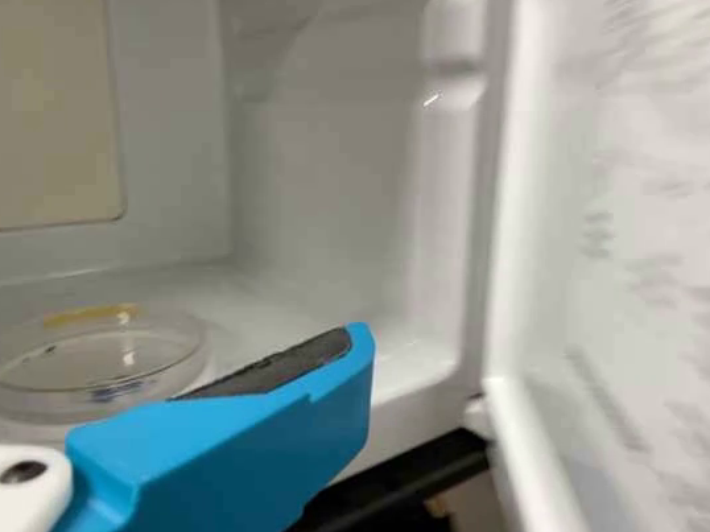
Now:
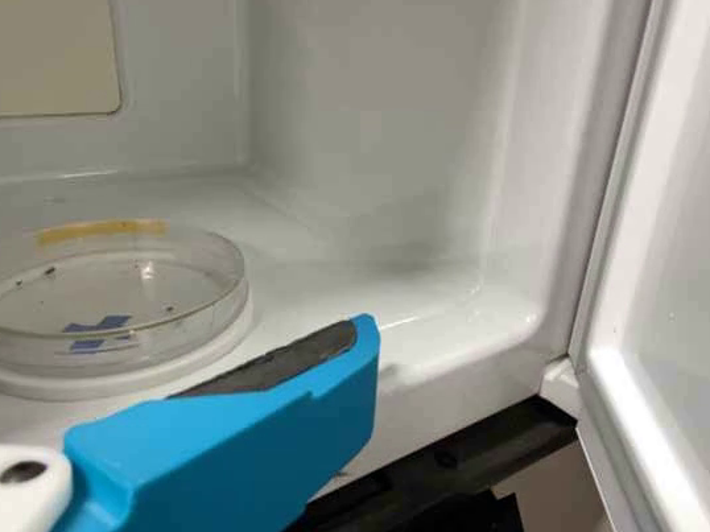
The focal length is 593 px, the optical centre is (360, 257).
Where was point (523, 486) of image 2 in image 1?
[456, 503]
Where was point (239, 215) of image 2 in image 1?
[222, 297]
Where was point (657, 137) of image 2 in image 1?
[510, 222]
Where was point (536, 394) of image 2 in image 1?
[459, 426]
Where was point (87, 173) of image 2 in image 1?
[93, 269]
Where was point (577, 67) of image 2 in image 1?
[460, 174]
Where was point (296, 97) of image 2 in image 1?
[267, 198]
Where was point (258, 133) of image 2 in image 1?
[237, 229]
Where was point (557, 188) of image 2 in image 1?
[457, 260]
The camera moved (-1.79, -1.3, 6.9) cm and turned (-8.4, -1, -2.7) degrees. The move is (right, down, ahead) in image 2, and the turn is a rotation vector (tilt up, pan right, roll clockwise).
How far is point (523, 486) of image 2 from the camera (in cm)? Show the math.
Match in image 1: (456, 503)
Lens distortion: small
Without the rotation = (456, 503) rotated by (8.4, 1, 2.7) degrees = (453, 411)
Parallax in y = 411 - 486 = -75 px
Pixels from centre = 411 - 257 = 154 px
Depth = (focal length * move down - pixels from centre * move ahead) / parallax = (593 * (-1.3) - 154 * 6.9) / (-75) = (-770.9 - 1062.6) / (-75) = -1833.5 / (-75) = 24.4 cm
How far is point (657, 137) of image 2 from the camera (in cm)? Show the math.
Match in image 1: (510, 222)
Lens distortion: small
Without the rotation = (510, 222) rotated by (8.4, 1, 2.7) degrees = (528, 141)
Parallax in x = 528 - 657 = -129 px
Pixels from centre = 528 - 360 = 168 px
Depth = (focal length * move right - pixels from centre * move ahead) / parallax = (593 * (-1.79) - 168 * 6.9) / (-129) = (-1061.47 - 1159.2) / (-129) = -2220.67 / (-129) = 17.2 cm
